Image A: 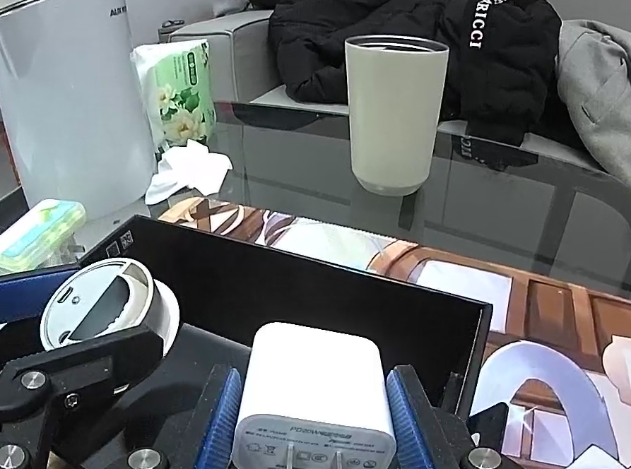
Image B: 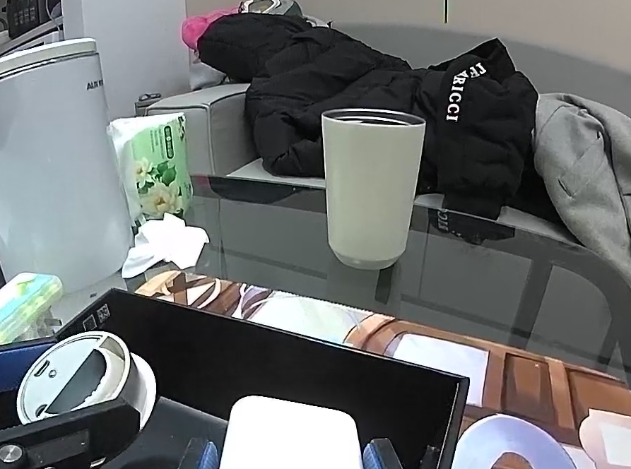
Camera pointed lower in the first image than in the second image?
yes

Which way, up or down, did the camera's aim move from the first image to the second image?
up

